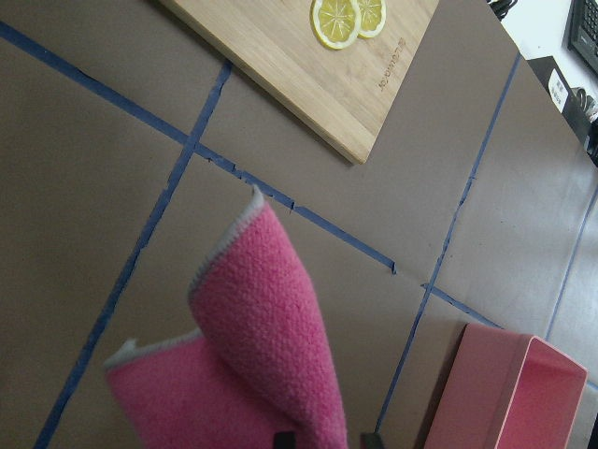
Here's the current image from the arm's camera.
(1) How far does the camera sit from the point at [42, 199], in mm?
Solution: 329
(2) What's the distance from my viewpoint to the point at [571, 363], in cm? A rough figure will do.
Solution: 72
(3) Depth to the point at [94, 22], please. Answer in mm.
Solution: 335
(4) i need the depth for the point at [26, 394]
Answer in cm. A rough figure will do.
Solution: 34
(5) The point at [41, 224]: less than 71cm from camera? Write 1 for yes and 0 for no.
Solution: 1
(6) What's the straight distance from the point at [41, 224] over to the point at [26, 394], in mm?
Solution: 134
